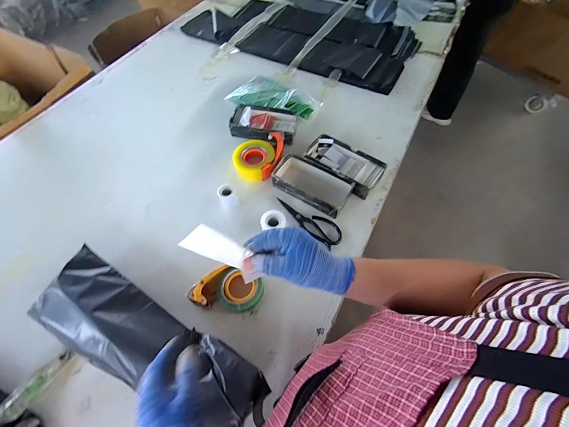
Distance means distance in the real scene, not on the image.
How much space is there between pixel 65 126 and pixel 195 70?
1.634 ft

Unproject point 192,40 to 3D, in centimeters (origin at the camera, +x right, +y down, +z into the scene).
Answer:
(-36.8, -69.3, 108.8)

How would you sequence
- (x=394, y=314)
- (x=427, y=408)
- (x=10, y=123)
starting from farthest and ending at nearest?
(x=10, y=123), (x=394, y=314), (x=427, y=408)

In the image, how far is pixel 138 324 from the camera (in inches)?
21.39

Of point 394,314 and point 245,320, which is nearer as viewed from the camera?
point 394,314

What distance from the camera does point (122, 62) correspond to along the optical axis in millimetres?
1037

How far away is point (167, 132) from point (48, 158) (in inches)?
15.41

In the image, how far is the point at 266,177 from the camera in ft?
2.57

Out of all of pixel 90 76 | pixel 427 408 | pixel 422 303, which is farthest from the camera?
pixel 90 76

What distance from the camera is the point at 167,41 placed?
1086 mm

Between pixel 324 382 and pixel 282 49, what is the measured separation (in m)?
1.11

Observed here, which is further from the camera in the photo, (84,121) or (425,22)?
(425,22)

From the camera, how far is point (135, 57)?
1047 mm

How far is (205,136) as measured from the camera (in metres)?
0.87

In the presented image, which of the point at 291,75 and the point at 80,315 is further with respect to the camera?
the point at 291,75

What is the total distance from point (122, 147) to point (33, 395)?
0.69 metres

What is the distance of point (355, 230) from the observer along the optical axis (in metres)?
0.71

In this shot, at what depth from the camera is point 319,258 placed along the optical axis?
0.37m

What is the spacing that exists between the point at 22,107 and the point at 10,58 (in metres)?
0.69

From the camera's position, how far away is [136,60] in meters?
1.05

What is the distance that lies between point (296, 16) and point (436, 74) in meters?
0.61

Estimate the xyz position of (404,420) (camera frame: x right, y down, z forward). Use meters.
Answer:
(0.096, 0.165, 0.216)

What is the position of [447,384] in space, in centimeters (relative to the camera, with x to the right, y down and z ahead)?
(12.9, 13.5, 21.5)
